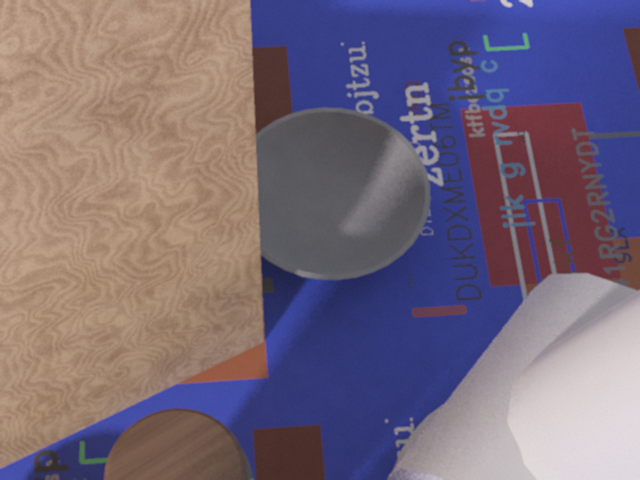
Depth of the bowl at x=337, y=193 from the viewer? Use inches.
Roughly 28.4 in.
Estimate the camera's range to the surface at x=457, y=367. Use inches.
Roughly 26.5 in.
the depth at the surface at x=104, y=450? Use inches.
Roughly 25.4 in.
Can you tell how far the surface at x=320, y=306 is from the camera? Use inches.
Roughly 27.1 in.
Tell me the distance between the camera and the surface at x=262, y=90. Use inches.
Roughly 30.0 in.
